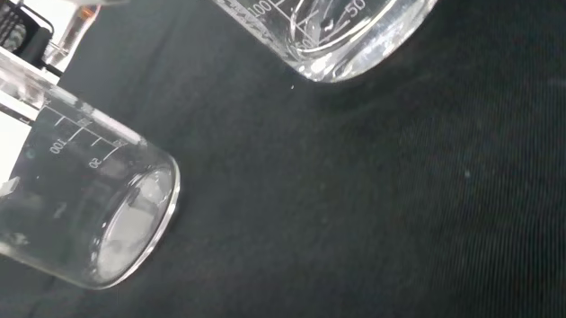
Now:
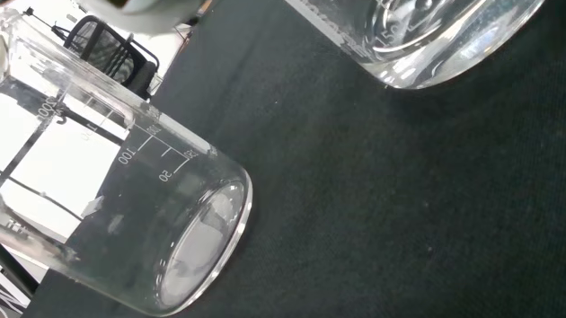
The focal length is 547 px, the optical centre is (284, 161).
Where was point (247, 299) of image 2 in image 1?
[181, 268]
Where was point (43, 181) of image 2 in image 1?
out of view
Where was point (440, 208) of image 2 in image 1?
[333, 191]
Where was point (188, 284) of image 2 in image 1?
[124, 259]
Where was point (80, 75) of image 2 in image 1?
[20, 77]
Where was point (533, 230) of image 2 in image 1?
[394, 207]
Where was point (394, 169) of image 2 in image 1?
[300, 159]
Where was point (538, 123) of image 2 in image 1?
[400, 128]
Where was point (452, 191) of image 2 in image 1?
[342, 178]
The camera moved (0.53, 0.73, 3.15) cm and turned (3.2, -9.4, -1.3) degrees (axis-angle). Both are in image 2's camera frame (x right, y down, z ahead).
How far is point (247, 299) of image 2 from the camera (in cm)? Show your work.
Same point in image 1: (181, 268)
Lens distortion: small
Corrected for the turn = (181, 268) rotated by (-3.2, 9.4, 1.3) degrees = (269, 297)
Disparity in x = 269 - 247 = 22 px
Pixels from centre = 269 - 284 = -15 px
Depth = (focal length * move right - pixels from centre * move ahead) / disparity = (547 * 0.53 - (-15) * 3.15) / 22 = (289.91 - (-47.25)) / 22 = 337.16 / 22 = 15.3 cm
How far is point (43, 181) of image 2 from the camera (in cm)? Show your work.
Same point in image 1: out of view, so can't triangulate
Depth ≈ 15.7 cm
